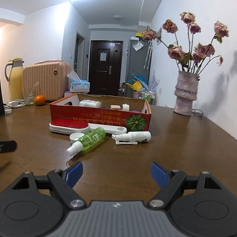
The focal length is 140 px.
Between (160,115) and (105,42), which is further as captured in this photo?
(105,42)

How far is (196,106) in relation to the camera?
2.867 ft

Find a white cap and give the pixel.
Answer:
[75, 136]

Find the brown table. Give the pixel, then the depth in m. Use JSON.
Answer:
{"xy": [181, 146], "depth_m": 0.354}

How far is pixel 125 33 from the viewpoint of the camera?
412.7 cm

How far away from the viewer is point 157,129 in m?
0.457

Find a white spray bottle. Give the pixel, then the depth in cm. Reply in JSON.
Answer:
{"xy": [133, 137], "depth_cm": 33.8}

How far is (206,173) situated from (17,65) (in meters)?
1.030

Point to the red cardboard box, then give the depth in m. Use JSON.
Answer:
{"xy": [99, 116], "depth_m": 0.394}

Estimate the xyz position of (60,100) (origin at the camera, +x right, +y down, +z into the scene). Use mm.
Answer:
(-212, -70, 468)

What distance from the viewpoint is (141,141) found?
0.361 m

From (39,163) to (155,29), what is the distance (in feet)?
10.078

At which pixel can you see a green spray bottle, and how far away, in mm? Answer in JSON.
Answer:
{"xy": [89, 139], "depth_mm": 301}

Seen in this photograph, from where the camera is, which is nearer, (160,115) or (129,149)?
(129,149)

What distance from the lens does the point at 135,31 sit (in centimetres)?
403.8

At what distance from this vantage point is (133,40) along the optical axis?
2.795 meters

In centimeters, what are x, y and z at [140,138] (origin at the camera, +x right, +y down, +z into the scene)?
(5.7, 5.2, 34.5)

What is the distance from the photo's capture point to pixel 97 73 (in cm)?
468.6

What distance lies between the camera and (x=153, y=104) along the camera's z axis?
2.202 meters

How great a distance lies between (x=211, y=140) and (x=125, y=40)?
15.708 feet

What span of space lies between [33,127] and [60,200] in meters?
0.416

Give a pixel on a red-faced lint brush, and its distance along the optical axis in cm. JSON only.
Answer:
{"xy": [70, 126], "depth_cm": 35.5}

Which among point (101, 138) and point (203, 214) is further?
point (101, 138)
